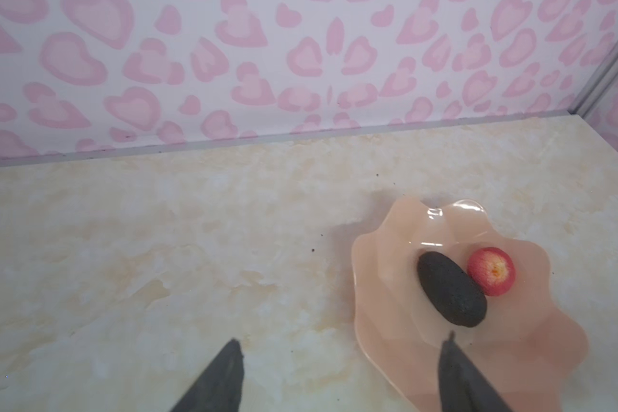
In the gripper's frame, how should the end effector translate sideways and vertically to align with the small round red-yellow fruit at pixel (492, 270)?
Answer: 18.0cm right; 17.1cm down
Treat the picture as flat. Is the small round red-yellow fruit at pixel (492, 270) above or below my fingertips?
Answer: Above
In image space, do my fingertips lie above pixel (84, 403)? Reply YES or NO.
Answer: YES
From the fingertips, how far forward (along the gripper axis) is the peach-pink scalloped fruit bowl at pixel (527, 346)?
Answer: About 17.4cm
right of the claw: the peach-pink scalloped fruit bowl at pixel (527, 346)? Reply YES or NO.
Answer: YES
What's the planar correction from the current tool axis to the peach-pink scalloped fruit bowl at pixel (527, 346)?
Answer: 21.1cm right; 23.0cm down
